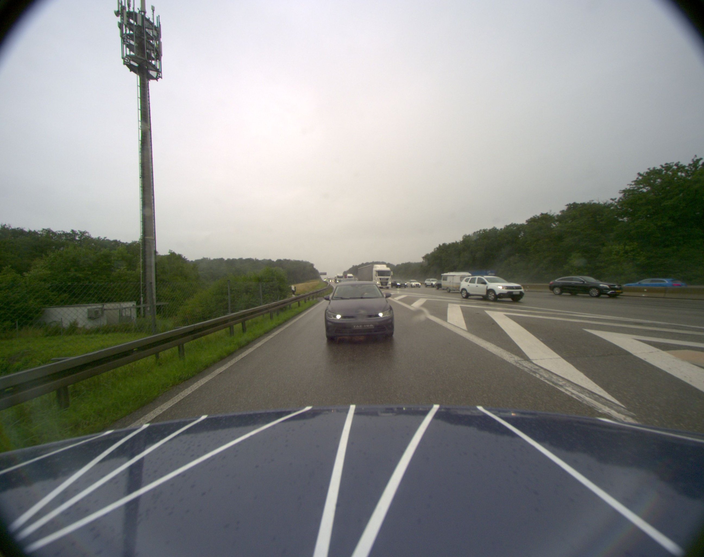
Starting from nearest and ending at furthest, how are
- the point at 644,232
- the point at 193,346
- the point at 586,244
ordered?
the point at 193,346 → the point at 644,232 → the point at 586,244

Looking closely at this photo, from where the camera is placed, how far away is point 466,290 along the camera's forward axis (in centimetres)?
1709

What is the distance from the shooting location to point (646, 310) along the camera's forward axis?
11.2 metres

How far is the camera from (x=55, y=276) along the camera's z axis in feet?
105

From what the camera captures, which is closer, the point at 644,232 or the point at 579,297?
the point at 579,297

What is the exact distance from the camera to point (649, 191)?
5026 cm

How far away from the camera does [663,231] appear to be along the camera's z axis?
2027 inches

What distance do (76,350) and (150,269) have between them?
66.1 feet

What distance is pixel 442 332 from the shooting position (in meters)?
7.06

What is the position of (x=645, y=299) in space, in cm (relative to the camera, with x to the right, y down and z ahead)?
(2259, 144, 1912)

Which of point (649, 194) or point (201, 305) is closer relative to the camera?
point (201, 305)

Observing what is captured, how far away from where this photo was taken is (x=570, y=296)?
2121 cm

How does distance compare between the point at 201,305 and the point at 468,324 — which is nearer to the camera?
the point at 468,324

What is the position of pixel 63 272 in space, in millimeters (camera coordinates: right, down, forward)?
(-39033, -1102, 33279)

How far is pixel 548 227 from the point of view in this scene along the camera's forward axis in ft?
251

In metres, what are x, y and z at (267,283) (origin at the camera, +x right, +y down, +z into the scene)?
(-4.64, 0.13, 13.31)

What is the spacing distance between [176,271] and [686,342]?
6769cm

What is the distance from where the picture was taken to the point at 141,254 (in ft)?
117

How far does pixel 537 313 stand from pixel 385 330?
7.95m

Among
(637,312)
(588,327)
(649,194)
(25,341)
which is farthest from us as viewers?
(649,194)

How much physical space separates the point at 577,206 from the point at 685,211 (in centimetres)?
3371

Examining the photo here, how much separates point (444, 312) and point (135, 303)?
40.3 meters

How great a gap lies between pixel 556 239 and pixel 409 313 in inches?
3224
